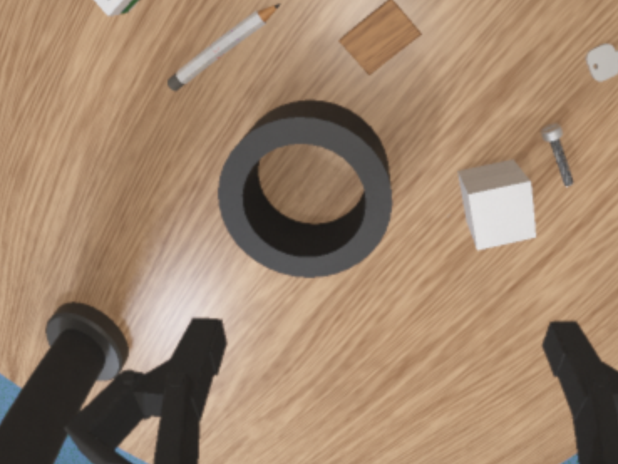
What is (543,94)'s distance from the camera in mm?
276

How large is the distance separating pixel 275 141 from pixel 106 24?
6.19 inches

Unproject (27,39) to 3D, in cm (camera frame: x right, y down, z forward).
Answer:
(-21.8, -14.9, 29.5)

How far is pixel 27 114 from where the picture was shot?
1.067ft

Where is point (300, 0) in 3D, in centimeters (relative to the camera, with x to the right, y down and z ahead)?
(-0.7, -14.5, 27.0)

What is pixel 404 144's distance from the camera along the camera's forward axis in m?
0.31

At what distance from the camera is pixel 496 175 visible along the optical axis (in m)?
0.29

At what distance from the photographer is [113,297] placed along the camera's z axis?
0.40m

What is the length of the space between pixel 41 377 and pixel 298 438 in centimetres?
27.1

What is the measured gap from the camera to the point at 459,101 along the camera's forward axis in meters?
0.29

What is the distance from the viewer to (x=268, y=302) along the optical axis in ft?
1.26

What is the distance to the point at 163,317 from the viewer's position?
406 mm
